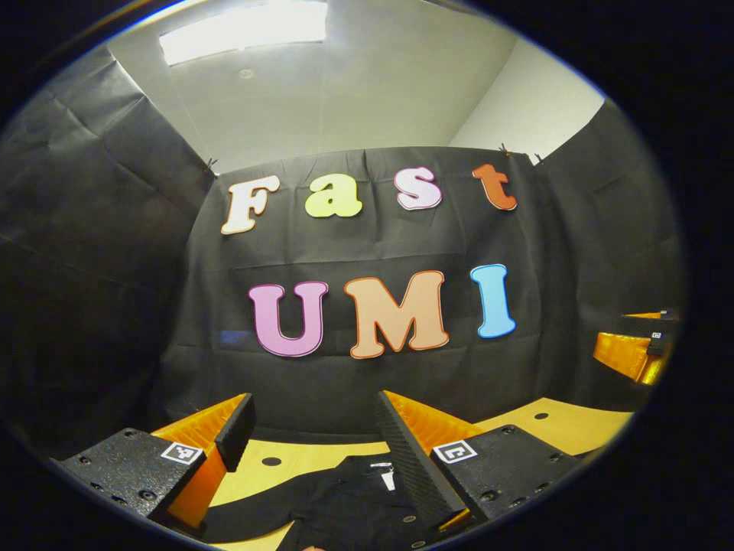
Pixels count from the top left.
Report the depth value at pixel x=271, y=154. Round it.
2.13 m
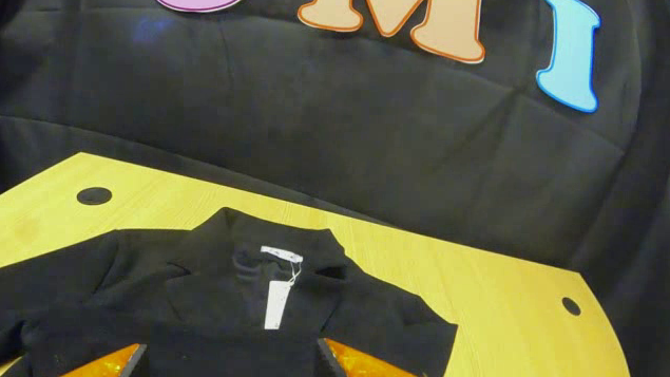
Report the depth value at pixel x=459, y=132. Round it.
0.64 m
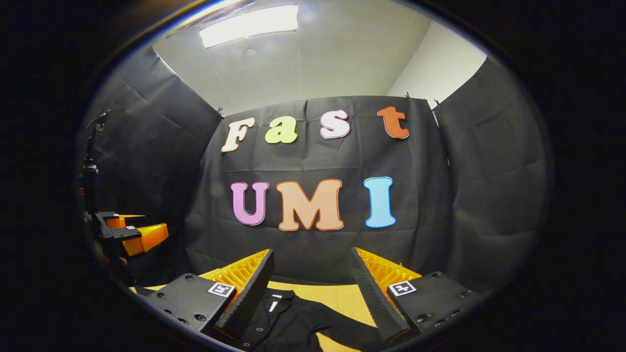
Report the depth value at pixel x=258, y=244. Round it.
0.87 m
